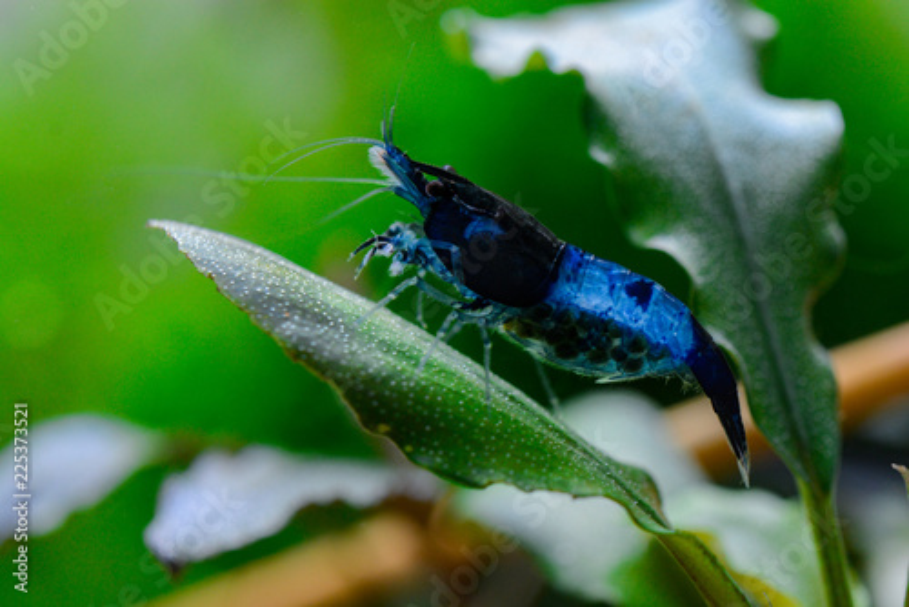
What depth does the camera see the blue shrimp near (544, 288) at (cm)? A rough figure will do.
6
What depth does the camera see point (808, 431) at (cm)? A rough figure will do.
7
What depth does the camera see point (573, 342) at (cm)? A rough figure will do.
6
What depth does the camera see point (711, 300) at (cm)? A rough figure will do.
7
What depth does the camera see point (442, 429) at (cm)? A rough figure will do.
6
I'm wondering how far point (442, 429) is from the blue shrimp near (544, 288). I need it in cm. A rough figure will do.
1
